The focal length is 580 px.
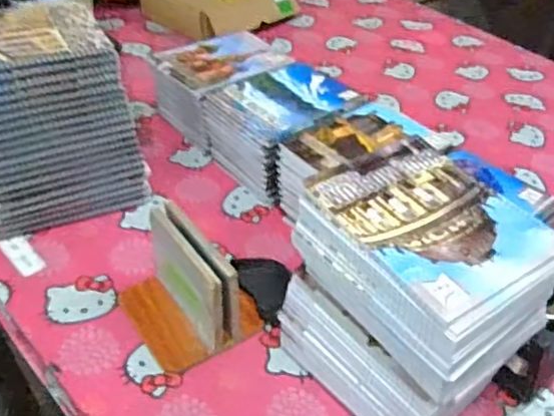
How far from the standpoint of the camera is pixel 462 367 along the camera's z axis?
43.3 cm

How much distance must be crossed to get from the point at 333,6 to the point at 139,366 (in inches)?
43.93

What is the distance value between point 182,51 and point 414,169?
56.9 cm

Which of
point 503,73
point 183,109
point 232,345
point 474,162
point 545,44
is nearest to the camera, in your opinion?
point 232,345

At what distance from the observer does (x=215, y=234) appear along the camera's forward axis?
81.2 centimetres

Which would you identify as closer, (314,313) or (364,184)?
(364,184)

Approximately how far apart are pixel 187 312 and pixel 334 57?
2.496 ft

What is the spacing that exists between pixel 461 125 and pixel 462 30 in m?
0.450

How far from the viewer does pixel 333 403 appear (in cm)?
61.3

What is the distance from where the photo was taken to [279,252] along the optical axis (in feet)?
2.574

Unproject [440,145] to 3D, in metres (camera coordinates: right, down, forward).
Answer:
(0.232, -0.088, 0.801)

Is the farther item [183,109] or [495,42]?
[495,42]

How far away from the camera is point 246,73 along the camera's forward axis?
0.934 meters

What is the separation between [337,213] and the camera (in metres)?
0.497

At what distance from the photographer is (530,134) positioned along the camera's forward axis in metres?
1.032

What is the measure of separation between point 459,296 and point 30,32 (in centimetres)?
61.8

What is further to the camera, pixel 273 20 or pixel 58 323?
pixel 273 20

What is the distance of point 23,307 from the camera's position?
71.6 cm

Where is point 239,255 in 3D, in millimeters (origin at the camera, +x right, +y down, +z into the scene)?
(-48, 63, 780)

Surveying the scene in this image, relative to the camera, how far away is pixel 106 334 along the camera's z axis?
0.688 meters

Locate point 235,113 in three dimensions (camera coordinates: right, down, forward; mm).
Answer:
(-56, -134, 841)

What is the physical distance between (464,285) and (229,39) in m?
0.735

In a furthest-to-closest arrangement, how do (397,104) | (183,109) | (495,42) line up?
(495,42)
(397,104)
(183,109)
